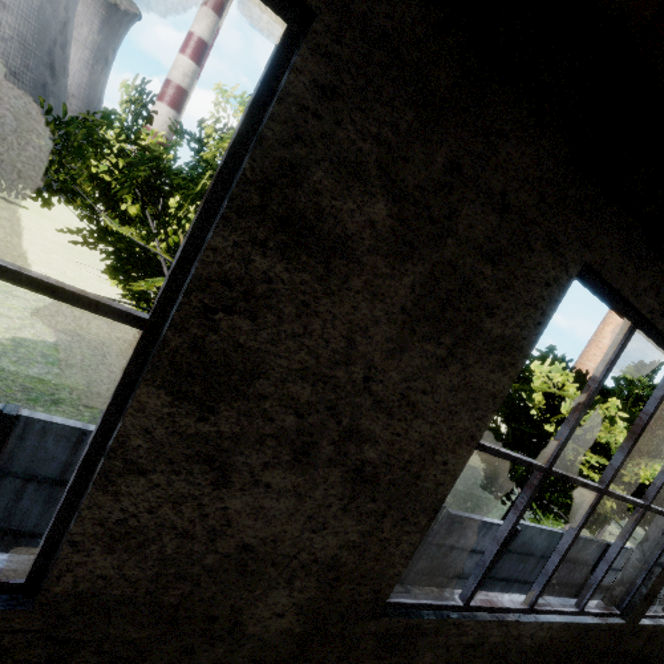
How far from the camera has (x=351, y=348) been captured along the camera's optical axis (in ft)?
6.73

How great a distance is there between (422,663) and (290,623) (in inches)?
56.3

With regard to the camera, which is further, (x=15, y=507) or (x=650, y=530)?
(x=15, y=507)

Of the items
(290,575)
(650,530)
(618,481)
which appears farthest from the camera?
(618,481)

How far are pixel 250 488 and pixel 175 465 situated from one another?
385 mm

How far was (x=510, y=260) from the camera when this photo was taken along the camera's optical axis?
2.28 m

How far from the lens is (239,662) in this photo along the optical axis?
2.40 meters

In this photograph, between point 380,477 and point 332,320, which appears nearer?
point 332,320

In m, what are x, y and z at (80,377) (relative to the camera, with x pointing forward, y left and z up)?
(15.64, 8.99, -1.67)

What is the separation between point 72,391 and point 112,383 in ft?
6.30

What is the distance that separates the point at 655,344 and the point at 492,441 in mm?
13794

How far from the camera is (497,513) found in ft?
78.2

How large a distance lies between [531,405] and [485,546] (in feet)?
18.8

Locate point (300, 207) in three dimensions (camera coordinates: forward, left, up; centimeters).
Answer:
(176, 12, 50)

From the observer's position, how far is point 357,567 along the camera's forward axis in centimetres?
254

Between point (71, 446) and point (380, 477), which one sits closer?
point (380, 477)

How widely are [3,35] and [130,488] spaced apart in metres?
70.4

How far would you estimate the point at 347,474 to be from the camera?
229 centimetres

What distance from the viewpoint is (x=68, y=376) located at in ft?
50.3

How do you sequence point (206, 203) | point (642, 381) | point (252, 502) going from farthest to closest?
point (642, 381) > point (252, 502) > point (206, 203)

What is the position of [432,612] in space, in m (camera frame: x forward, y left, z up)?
(3.09, -0.76, -2.10)

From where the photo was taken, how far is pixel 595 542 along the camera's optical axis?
1373cm

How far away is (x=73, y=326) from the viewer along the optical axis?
19.9 m
